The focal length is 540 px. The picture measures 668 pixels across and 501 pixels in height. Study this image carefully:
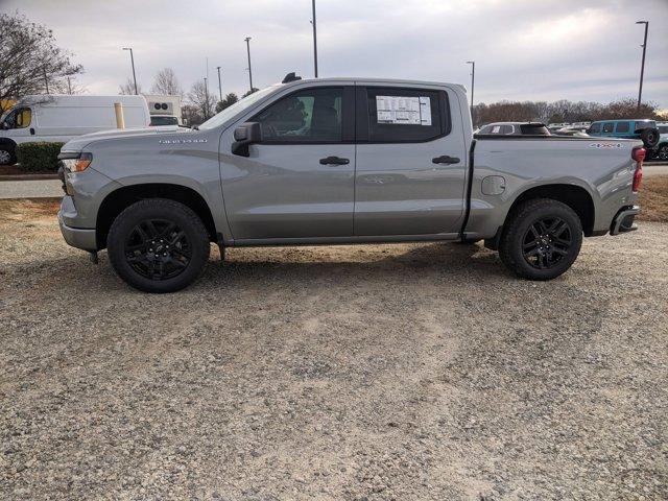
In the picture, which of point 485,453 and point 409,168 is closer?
point 485,453

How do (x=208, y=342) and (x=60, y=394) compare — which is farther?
(x=208, y=342)

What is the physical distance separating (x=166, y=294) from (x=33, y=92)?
1452 cm

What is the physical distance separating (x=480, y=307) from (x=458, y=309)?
209 mm

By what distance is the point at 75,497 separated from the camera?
2.22 meters

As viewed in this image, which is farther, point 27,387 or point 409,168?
point 409,168

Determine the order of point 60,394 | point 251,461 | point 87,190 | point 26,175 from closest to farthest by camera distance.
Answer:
point 251,461 < point 60,394 < point 87,190 < point 26,175

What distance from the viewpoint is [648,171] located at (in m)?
17.6

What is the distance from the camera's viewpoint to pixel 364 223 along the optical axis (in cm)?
486

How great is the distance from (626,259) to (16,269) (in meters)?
6.66

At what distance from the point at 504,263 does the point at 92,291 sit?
3.92m

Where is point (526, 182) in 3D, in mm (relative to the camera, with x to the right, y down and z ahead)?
(1801, -639, 5016)

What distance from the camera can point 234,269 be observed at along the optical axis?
5641 mm

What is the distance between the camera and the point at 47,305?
14.7ft

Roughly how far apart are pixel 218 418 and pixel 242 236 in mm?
2223

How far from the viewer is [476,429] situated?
2746 mm

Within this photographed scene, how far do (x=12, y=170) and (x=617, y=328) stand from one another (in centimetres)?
1690

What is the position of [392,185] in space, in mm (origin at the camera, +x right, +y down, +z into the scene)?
(527, -583, 4797)

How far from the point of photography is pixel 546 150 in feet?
16.4

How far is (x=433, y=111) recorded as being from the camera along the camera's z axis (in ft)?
16.1

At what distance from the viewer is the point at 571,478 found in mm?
2381

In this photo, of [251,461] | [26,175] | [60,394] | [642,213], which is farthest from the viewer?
[26,175]

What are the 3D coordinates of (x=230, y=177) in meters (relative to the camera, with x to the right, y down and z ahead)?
(-0.89, -0.62, 4.58)
